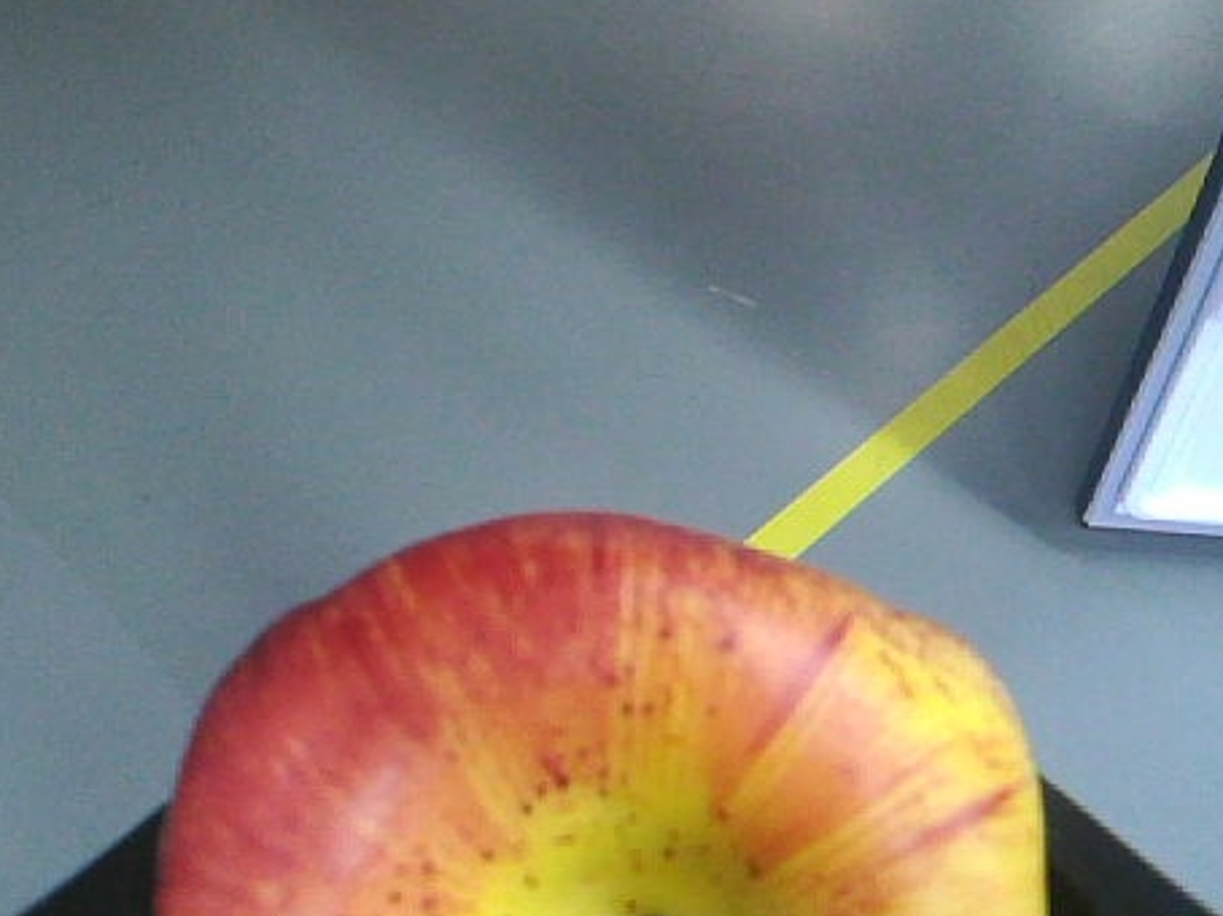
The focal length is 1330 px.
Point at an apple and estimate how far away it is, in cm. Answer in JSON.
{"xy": [602, 863], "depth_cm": 9.4}
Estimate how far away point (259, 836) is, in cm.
9.2
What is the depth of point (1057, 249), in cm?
176.7
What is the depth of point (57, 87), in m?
2.04
